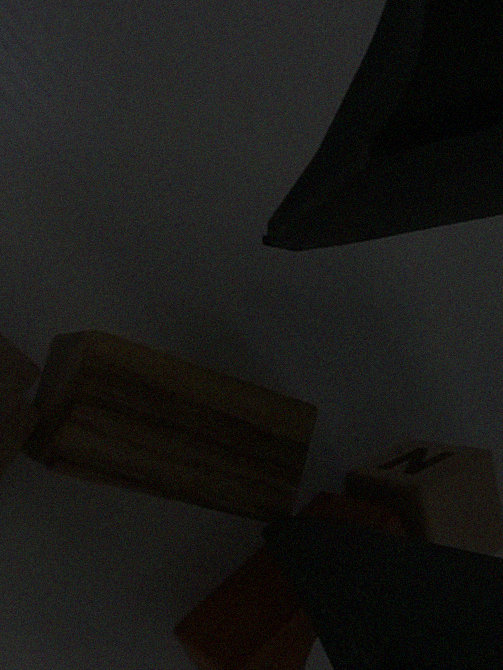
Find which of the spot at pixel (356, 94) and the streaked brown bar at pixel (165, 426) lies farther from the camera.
streaked brown bar at pixel (165, 426)
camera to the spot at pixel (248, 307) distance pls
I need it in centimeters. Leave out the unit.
18.3
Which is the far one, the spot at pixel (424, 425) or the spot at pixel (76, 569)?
spot at pixel (424, 425)
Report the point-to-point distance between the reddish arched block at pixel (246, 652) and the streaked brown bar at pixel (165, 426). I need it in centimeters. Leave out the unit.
5.7
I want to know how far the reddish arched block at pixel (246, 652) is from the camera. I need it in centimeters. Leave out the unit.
14.8
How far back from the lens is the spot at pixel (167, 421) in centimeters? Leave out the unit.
13.7
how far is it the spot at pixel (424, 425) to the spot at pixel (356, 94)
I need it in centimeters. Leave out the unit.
14.6
